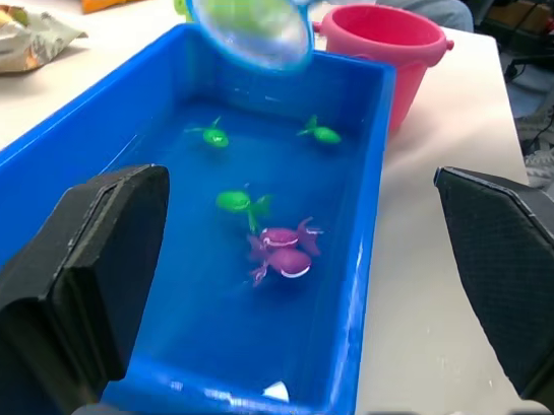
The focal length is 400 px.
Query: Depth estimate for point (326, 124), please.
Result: Point (326, 124) sits about 35.0 cm away.
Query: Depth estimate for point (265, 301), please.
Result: Point (265, 301) sits about 21.9 cm away.
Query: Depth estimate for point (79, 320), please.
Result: Point (79, 320) sits about 6.0 cm away.
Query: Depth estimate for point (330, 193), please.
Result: Point (330, 193) sits about 29.0 cm away.
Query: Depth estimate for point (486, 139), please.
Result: Point (486, 139) sits about 40.3 cm away.
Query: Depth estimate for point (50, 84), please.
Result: Point (50, 84) sits about 40.2 cm away.
